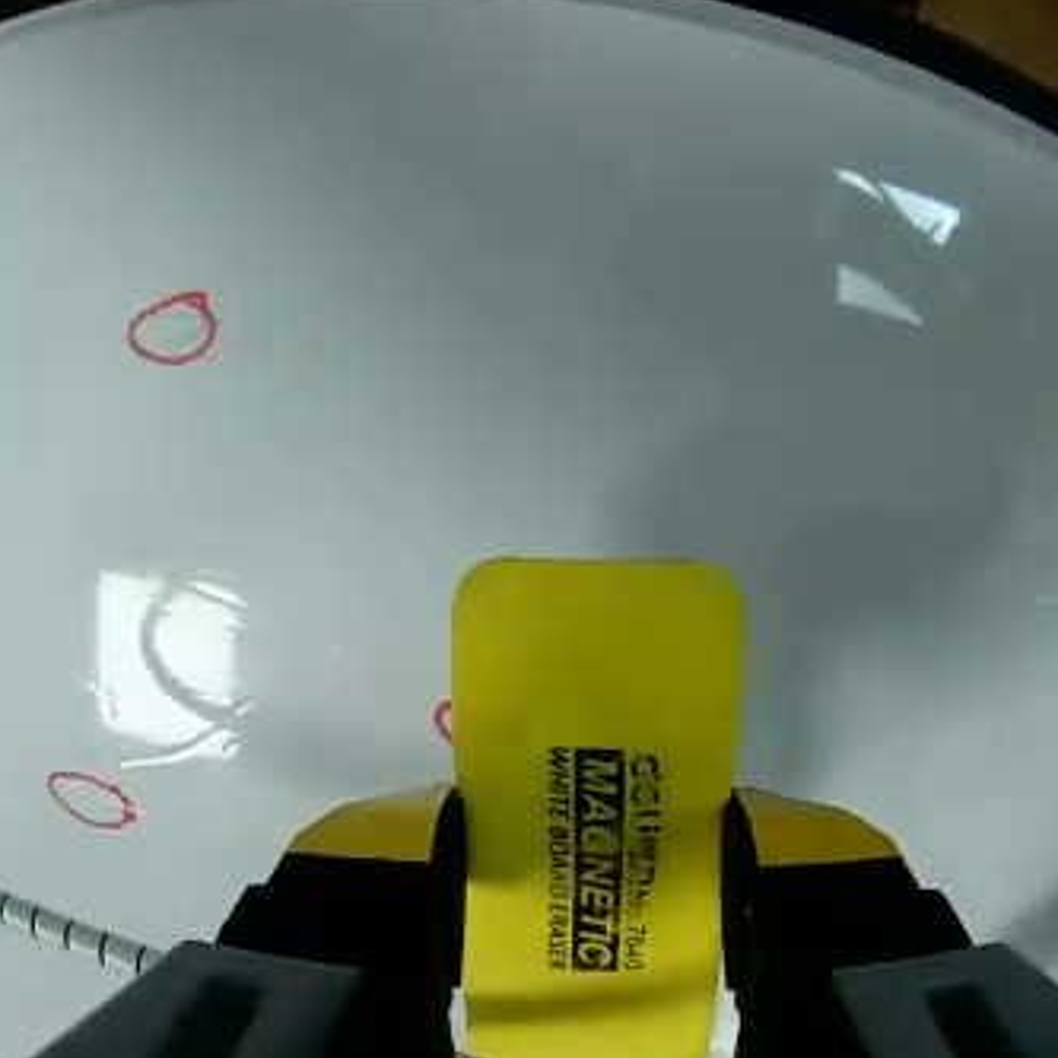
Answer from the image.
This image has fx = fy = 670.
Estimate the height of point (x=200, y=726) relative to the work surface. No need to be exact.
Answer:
0.00 metres
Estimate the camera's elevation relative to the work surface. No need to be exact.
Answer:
0.19 metres
